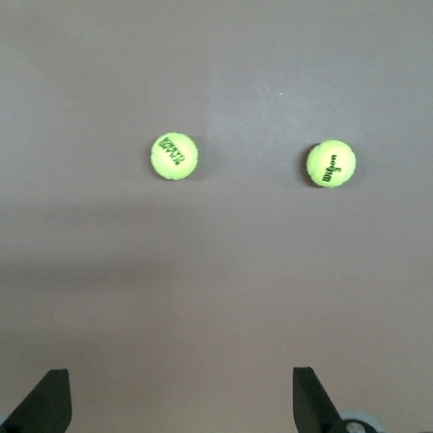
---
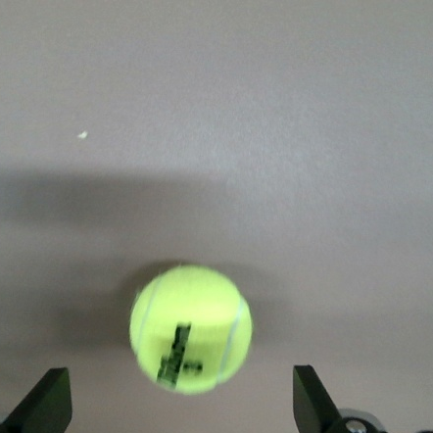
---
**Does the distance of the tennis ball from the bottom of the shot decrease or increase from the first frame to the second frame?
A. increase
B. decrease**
B.

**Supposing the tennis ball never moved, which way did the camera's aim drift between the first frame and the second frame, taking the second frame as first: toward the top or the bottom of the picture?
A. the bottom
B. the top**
A.

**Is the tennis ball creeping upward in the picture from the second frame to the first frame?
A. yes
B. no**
A.

